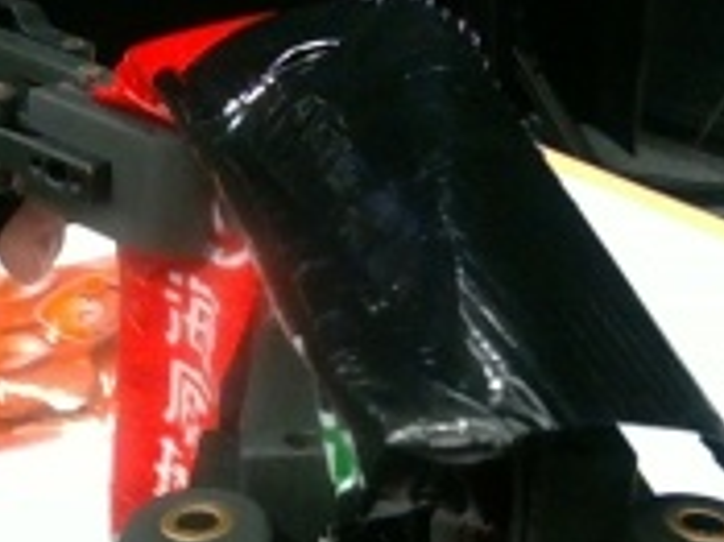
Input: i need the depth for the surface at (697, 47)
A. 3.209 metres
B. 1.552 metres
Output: B
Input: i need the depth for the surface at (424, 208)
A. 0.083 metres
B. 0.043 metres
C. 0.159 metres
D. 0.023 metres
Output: A
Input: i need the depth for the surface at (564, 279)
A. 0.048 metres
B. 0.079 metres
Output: B
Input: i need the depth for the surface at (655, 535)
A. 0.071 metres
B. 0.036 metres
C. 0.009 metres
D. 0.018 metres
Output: A
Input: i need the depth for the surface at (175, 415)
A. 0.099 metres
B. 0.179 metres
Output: B
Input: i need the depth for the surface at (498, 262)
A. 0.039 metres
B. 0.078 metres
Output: B
